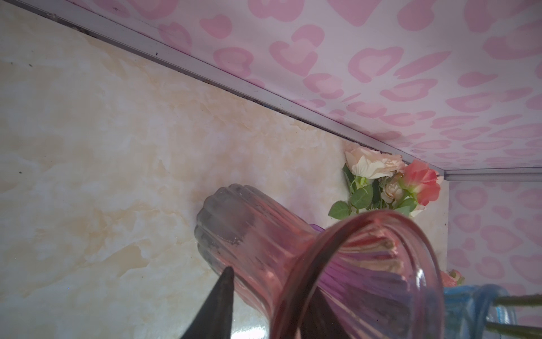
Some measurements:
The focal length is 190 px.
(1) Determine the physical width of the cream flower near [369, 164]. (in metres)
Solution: 0.049
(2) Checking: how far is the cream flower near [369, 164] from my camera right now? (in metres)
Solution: 0.346
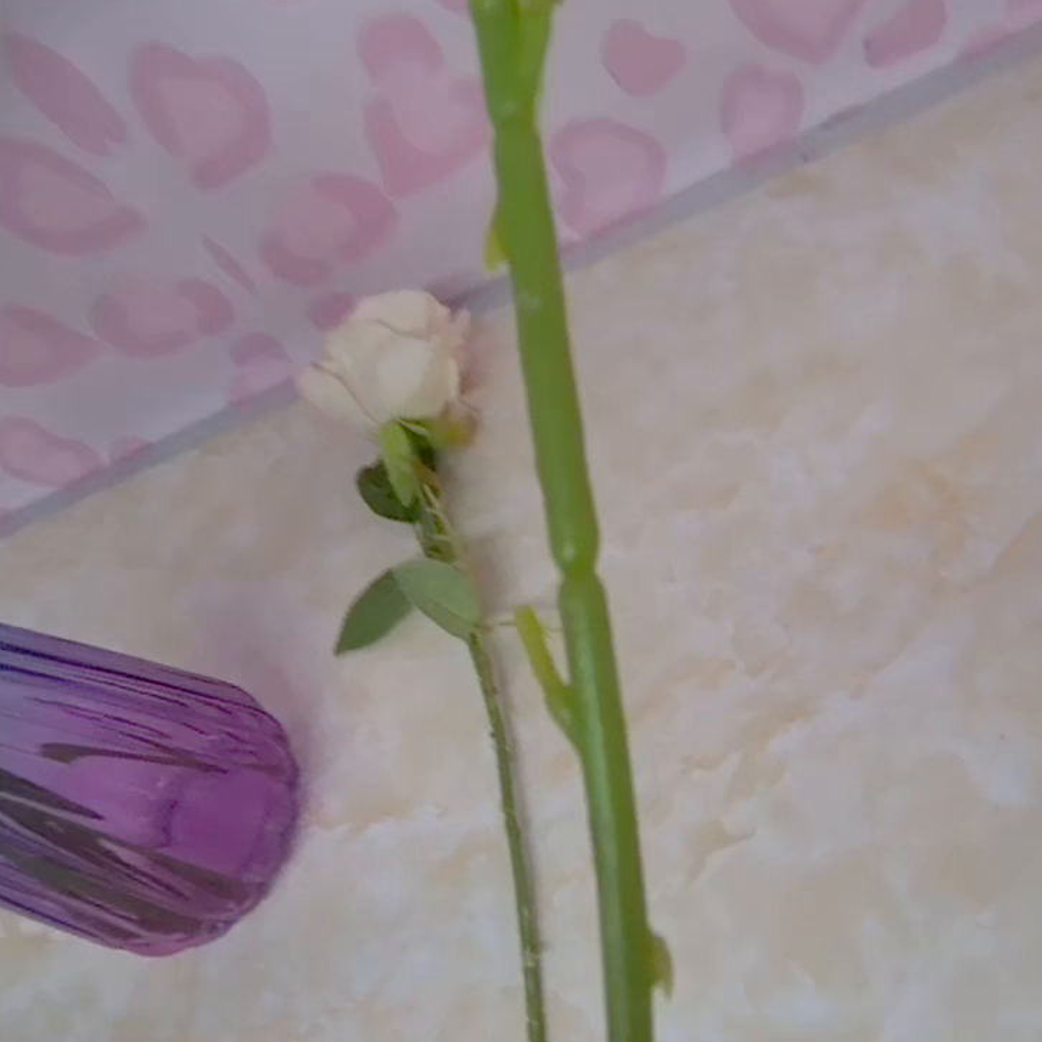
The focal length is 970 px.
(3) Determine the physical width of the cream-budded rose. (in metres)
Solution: 0.057
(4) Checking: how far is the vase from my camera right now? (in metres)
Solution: 0.328
